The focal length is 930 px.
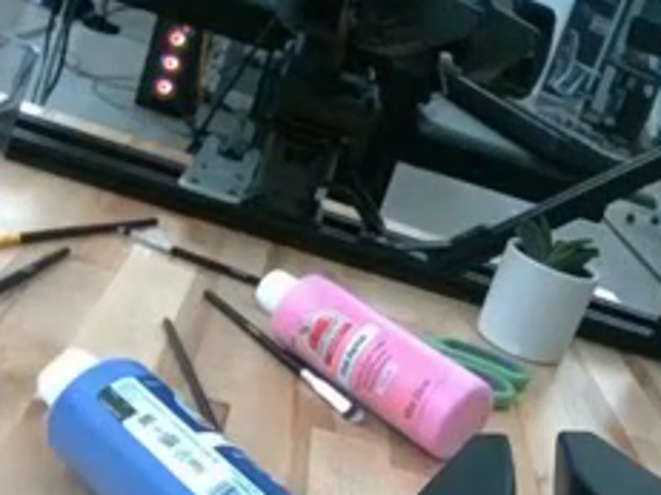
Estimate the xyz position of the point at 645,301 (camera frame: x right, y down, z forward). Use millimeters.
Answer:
(302, 52, 858)

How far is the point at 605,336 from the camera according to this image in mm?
780

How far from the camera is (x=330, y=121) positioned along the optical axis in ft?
2.37

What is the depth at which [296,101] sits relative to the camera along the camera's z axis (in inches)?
28.15

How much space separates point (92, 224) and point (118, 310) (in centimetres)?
11.7

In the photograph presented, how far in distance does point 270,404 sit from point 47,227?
22.8cm

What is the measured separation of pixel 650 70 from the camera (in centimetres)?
430.7

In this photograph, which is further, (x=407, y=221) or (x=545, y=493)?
(x=407, y=221)

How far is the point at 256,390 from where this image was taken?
51.2 centimetres

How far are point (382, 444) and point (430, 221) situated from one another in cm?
48.8

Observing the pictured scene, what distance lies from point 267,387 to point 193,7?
69.6 cm

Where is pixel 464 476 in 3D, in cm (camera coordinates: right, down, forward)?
(1.3, 2.3, 9.0)

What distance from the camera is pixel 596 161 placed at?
3.830 feet

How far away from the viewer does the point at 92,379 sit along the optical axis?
0.38 metres

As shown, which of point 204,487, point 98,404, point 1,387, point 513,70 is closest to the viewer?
point 204,487

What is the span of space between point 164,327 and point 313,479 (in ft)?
0.49

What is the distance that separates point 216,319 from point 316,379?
8.2 cm

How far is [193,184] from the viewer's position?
2.486ft

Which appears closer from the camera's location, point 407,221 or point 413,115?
point 407,221

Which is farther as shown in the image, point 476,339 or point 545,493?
point 476,339

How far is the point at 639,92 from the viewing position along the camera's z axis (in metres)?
4.33

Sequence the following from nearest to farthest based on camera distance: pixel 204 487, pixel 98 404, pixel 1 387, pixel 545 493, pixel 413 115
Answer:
pixel 204 487 → pixel 98 404 → pixel 1 387 → pixel 545 493 → pixel 413 115

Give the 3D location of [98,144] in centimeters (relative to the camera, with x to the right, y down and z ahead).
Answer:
(-18.3, -8.2, 78.4)
